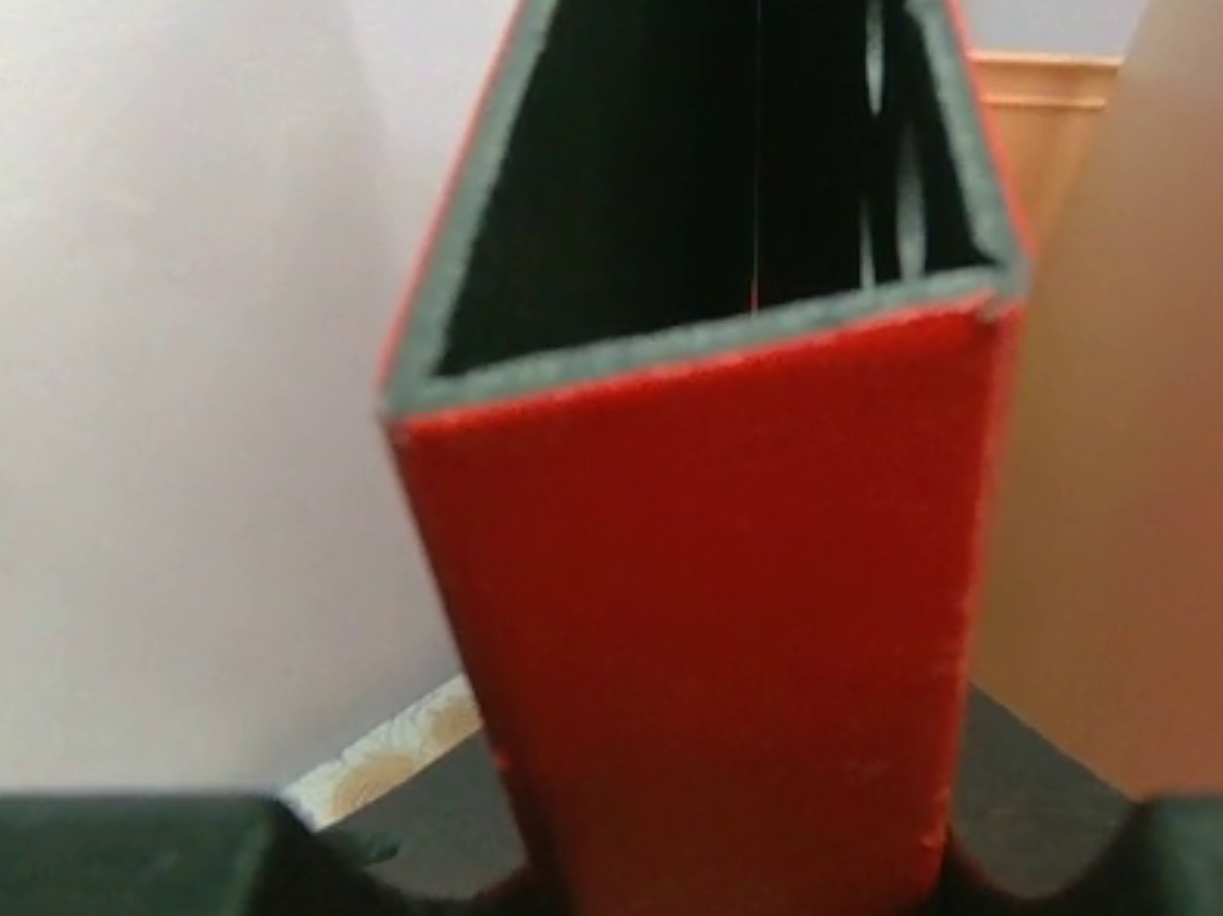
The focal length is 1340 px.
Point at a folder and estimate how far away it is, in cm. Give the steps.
Pixel: (634, 529)
Edge pixels: (391, 352), (990, 438)
Size in the image = sqrt((990 - 391)^2 + (438 - 352)^2) = 605 px
Real size: about 2.2 cm
Depth = focal length * real size / size in the image = 1340 * 2.2 / 605 = 4.9 cm
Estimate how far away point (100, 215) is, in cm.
35.0
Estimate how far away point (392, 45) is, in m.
0.398
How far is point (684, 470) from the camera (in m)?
0.048
